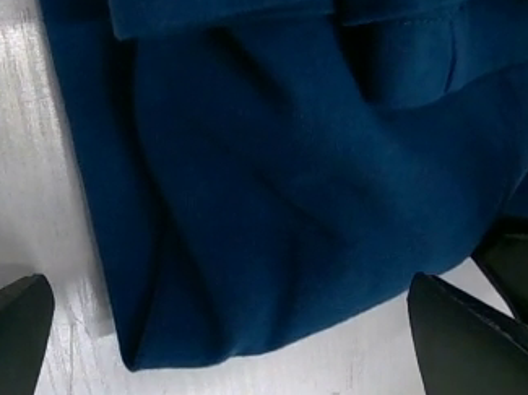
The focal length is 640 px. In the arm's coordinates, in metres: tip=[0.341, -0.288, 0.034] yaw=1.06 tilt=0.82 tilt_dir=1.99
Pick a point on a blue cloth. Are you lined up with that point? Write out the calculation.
Blue cloth: at (314, 20)
Where the gripper would land if it went straight down: (216, 284)
Gap right in the picture ≈ 0.019 m
Gap up in the picture ≈ 0.060 m
Picture right, in the arm's axes = (cos(yaw), sin(yaw)) = (cos(1.06), sin(1.06)) = (0.489, 0.872)
Picture up, in the arm's axes = (-sin(yaw), cos(yaw)) = (-0.872, 0.489)
Move = gap right × picture right + gap up × picture up = 0.019 × (0.489, 0.872) + 0.060 × (-0.872, 0.489) = (-0.043, 0.046) m
Goal = tip + move = (0.341, -0.288) + (-0.043, 0.046) = (0.298, -0.242) m
Length of the move = √((-0.043)² + 0.046²) = 0.063 m
Lined up (within 0.02 m)? 0.063 ≥ 0.02, so no
